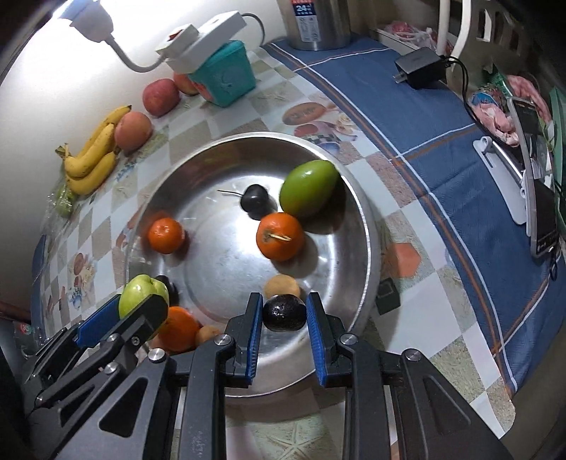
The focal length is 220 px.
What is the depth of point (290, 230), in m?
0.154
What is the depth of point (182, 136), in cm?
26.7
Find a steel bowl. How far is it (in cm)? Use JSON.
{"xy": [221, 265], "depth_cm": 19.4}
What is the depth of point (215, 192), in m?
0.218
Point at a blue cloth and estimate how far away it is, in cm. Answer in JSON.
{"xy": [425, 131], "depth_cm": 18.3}
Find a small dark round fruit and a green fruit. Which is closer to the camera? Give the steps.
Small dark round fruit: at (283, 313), depth ~ 11.6 cm
Green fruit: at (309, 185), depth ~ 15.0 cm
Depths: 11.6 < 15.0
Answer: small dark round fruit
